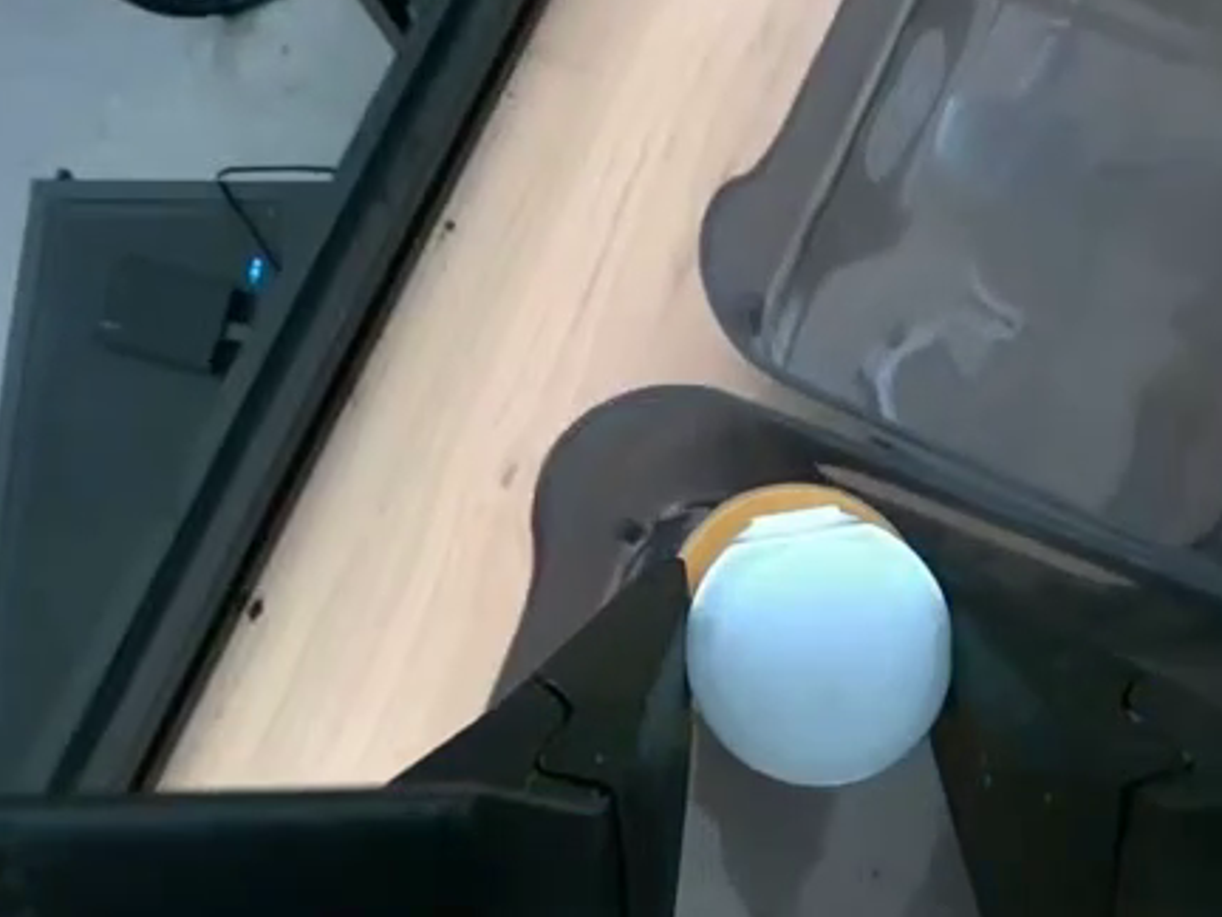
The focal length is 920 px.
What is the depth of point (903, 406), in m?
0.218
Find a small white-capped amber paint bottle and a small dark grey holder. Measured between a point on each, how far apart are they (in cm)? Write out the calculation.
Small white-capped amber paint bottle: at (821, 638), depth ≈ 8.9 cm
Small dark grey holder: at (620, 476), depth ≈ 14.6 cm
Gap across the image ≈ 2.8 cm
Depth gap = 14.6 − 8.9 = 5.7 cm
Straight-line distance = √(gap across the image² + depth gap²) = √(2.8² + 5.7²) = 6.4 cm
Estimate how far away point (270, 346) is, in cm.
20.7
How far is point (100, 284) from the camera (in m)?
0.601
